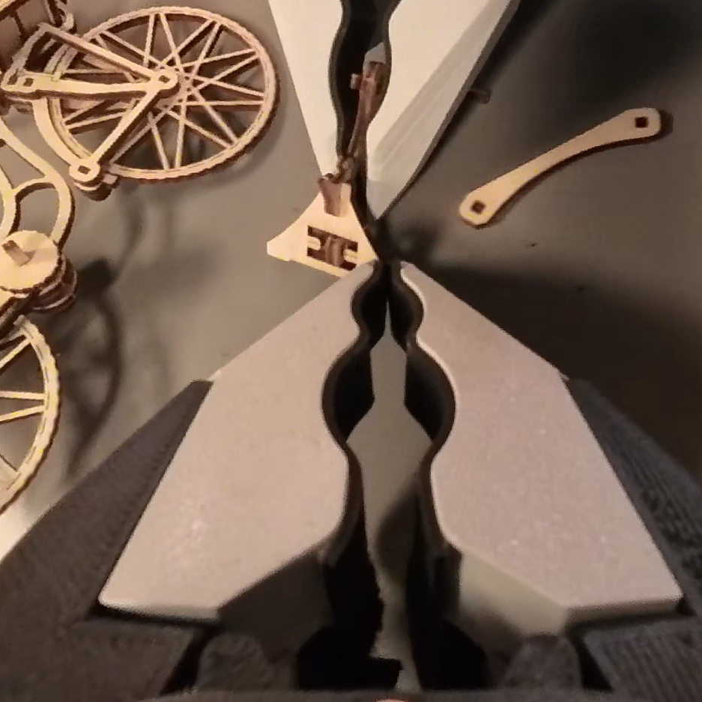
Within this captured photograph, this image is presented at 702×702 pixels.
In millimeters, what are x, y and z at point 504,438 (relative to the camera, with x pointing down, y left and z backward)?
(12, -22, -85)

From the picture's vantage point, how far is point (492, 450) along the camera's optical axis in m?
0.083

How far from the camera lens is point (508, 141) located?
0.161 meters

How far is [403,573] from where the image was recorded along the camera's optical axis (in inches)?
5.44

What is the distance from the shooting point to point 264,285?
16.9cm

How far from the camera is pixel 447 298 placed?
0.117 metres

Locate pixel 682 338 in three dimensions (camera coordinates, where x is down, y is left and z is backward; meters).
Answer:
(-0.003, -0.078, -0.134)

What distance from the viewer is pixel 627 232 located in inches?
5.70

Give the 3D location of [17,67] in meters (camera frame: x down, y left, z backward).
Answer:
(-0.083, 0.096, -0.182)

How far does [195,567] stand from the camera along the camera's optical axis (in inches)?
2.78

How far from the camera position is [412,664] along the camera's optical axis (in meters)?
0.133

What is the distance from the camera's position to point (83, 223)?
0.631 ft
